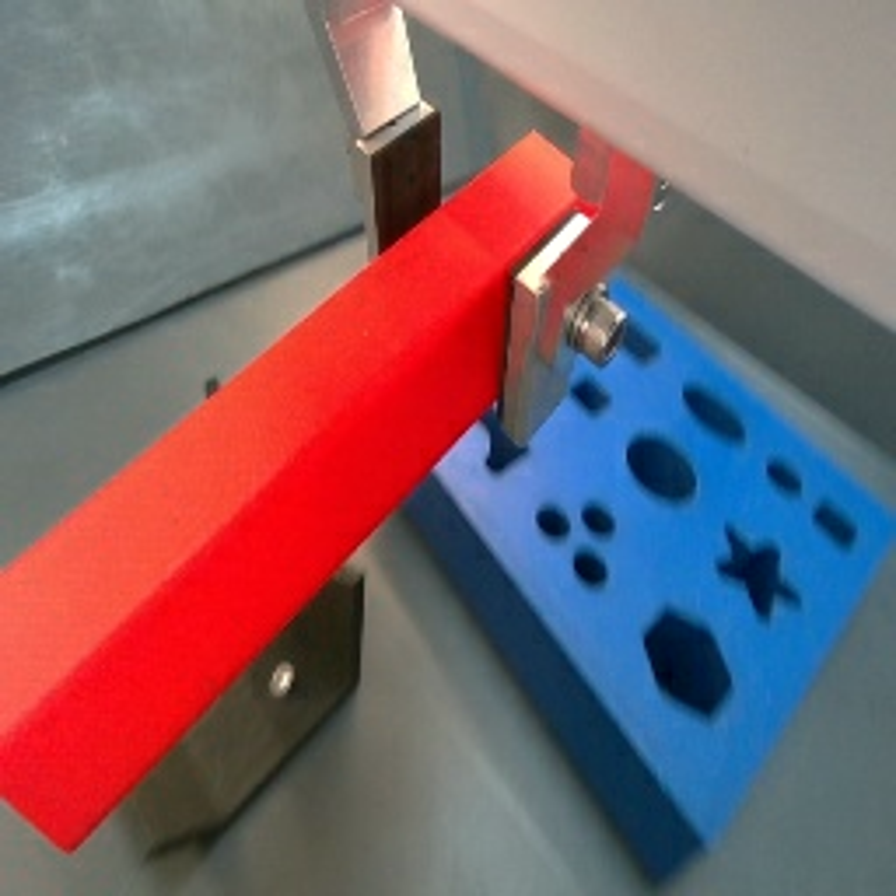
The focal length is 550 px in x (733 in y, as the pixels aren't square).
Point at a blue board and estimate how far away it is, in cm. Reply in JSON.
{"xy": [666, 572], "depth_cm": 28.4}
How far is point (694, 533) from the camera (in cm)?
30.1
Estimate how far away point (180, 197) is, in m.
0.42
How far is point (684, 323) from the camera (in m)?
0.51
